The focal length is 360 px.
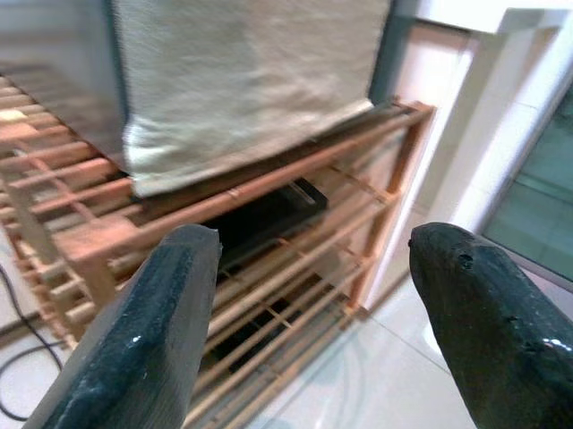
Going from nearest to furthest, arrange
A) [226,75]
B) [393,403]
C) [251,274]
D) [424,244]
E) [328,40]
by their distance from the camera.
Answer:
[424,244], [226,75], [328,40], [251,274], [393,403]

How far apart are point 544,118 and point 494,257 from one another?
4.164ft

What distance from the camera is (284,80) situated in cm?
34.7

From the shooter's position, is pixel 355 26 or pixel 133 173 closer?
pixel 133 173

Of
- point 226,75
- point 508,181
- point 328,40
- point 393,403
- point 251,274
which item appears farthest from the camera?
point 508,181

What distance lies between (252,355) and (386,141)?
1.615 feet

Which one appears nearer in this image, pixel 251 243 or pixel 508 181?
pixel 251 243

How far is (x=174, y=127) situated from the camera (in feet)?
0.939

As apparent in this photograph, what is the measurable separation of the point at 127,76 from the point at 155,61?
25 millimetres

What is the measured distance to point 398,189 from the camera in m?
0.753

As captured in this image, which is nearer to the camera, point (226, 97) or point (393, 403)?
point (226, 97)

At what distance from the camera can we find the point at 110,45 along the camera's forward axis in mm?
253

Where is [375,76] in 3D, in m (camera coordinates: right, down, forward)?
(0.123, -0.189, 0.481)

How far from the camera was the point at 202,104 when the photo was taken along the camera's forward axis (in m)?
0.292

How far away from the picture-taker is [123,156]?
32.6cm

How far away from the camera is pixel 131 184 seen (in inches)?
13.46

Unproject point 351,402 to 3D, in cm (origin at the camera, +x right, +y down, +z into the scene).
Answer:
(16.1, 45.2, 86.7)

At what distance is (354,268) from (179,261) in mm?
819

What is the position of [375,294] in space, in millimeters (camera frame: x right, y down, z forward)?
(243, 212, 961)

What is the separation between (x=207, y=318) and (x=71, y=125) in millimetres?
397

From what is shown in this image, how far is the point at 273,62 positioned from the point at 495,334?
1.022ft

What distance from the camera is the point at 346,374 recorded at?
36.14 inches

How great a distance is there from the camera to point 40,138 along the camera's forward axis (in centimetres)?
40.4
